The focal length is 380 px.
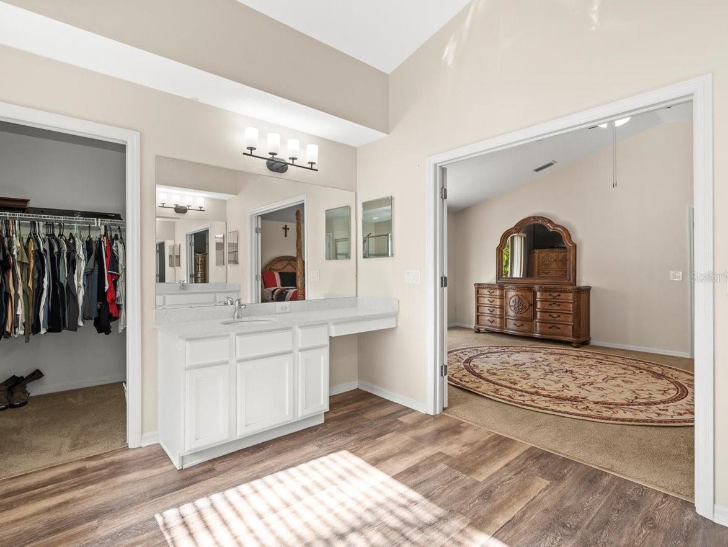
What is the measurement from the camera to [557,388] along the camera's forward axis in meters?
3.86

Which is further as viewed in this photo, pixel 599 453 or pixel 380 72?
pixel 380 72

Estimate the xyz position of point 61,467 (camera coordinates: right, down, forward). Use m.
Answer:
(-1.86, 1.19, 2.27)

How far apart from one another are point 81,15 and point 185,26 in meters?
0.56

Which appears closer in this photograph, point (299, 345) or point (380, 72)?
point (299, 345)

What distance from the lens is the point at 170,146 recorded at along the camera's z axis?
2.66 meters

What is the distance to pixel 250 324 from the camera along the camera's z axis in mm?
2702

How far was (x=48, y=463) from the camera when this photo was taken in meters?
2.30

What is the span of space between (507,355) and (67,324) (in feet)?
16.4

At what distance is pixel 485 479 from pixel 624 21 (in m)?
2.67

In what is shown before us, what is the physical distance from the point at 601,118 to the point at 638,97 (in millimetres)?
187

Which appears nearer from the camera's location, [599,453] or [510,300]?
[599,453]

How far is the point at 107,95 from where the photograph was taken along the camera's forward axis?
2397 millimetres

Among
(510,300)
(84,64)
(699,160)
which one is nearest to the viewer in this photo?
(699,160)

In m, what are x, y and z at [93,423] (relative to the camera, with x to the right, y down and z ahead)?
(-2.11, 1.17, 2.91)

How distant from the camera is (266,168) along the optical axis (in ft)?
10.5

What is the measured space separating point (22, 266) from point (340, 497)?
2926 mm

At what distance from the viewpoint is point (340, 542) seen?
1.70m

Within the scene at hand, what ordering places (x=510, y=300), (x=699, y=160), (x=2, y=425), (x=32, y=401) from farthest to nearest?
(x=510, y=300) > (x=32, y=401) > (x=2, y=425) > (x=699, y=160)

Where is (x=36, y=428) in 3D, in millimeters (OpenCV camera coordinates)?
(-2462, 1167, 2777)

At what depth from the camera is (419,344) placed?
10.8ft

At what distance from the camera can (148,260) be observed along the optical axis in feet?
8.41

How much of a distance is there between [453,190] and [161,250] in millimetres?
5137
